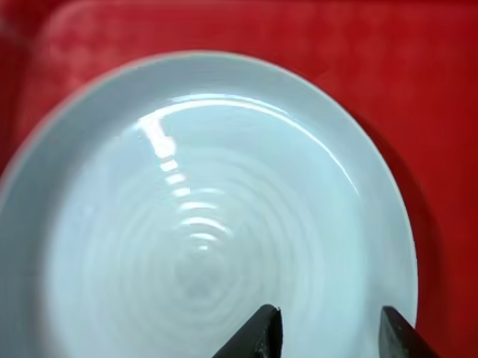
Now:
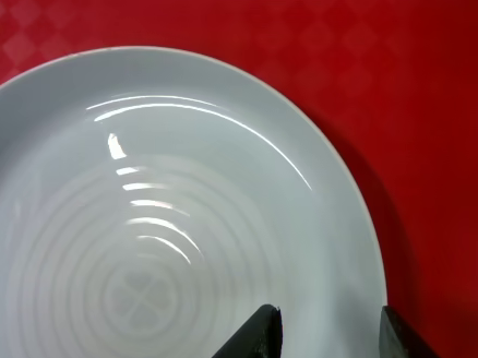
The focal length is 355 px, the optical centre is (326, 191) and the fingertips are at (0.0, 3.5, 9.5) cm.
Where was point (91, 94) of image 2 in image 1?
[158, 95]
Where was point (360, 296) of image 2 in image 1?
[392, 291]
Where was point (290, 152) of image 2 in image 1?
[336, 151]
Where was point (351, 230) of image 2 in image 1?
[387, 224]
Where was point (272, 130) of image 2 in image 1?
[319, 131]
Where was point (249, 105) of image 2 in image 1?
[300, 108]
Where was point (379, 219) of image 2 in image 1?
[414, 214]
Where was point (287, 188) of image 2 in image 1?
[330, 183]
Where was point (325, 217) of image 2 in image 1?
[365, 212]
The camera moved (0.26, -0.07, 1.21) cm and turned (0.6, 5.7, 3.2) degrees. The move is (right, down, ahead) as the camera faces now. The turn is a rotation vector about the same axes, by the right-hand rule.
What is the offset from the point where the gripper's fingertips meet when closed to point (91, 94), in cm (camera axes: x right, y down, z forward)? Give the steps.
In image 1: (158, 95)
Lens distortion: small, but the point shifts too little to triangulate reliably
Estimated depth ≈ 14.3 cm
Right of the camera ≈ -9.6 cm
Down from the camera ≈ -4.0 cm
Offset = (right, down, depth) - fingertips = (-9.6, -4.0, 14.3) - (0.0, 3.5, 9.5) = (-9.6, -7.5, 4.8) cm
If I closed now, would that point be between the fingertips? no
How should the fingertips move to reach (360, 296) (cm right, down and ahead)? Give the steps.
In image 1: (392, 291)
Lens distortion: small
Corrected for the turn = (392, 291) rotated by (-0.6, -5.7, -3.2) degrees = (362, 291)
Parallax in y = 291 - 296 = -5 px, too small to triangulate
Estimated depth ≈ 12.3 cm
Right of the camera = (x - centre x) × depth / focal length = (360 - 326) × 12.3 / 355 = 1.2 cm
Down from the camera = (y - centre y) × depth / focal length = (296 - 191) × 12.3 / 355 = 3.6 cm
Offset = (right, down, depth) - fingertips = (1.2, 3.6, 12.3) - (0.0, 3.5, 9.5) = (1.2, 0.1, 2.8) cm
If I closed now, would that point be between the fingertips? no
